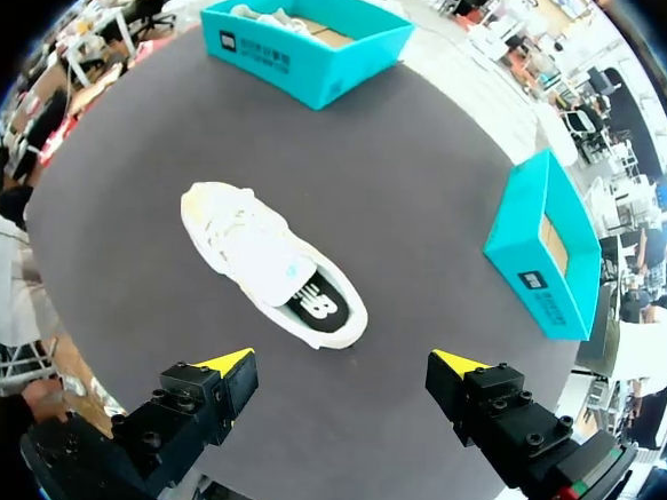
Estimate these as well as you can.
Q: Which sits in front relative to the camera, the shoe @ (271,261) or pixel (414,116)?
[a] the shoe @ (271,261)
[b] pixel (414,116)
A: a
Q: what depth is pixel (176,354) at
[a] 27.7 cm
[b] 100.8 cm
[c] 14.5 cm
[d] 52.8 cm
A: a
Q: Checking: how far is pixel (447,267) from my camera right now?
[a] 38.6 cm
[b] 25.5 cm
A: a
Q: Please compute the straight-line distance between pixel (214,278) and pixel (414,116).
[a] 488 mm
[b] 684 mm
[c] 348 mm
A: a
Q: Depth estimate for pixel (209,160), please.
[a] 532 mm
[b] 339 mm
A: b
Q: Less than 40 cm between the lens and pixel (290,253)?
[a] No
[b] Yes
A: b
